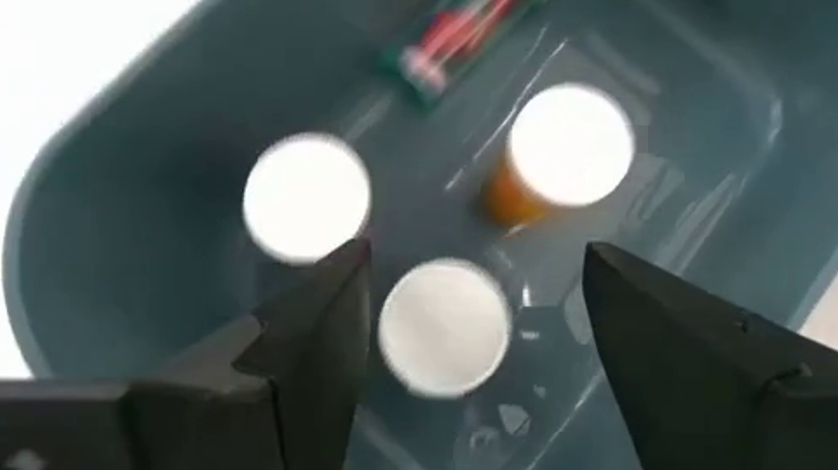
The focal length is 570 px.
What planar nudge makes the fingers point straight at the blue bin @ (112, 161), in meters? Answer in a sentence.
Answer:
Move 0.073m to the left and 0.018m up to align with the blue bin.
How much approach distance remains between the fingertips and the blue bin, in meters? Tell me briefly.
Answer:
Close to 0.008m.
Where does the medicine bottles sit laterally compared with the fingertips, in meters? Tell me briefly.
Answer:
Best guess: 0.007m to the left.
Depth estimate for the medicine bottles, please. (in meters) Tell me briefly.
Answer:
0.112m, roughly.
